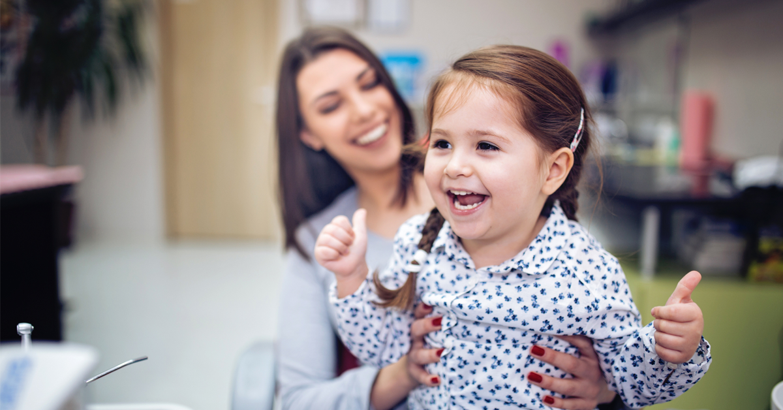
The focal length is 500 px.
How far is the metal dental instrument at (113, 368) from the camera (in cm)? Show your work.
Opposite edges: (85, 381), (147, 356)
Real size ≈ 7.0 cm
Size in pixels = √((147 - 85)² + (381 - 356)²) = 67 px
Distance from the camera = focal length · real size / size in pixels = 500 · 7.0 / 67 = 52.2 cm
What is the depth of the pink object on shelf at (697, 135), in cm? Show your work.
Opposite edges: (699, 91), (693, 169)
Real size ≈ 30.3 cm
Size in pixels = √((699 - 693)² + (169 - 91)²) = 78 px
Distance from the camera = focal length · real size / size in pixels = 500 · 30.3 / 78 = 194.2 cm
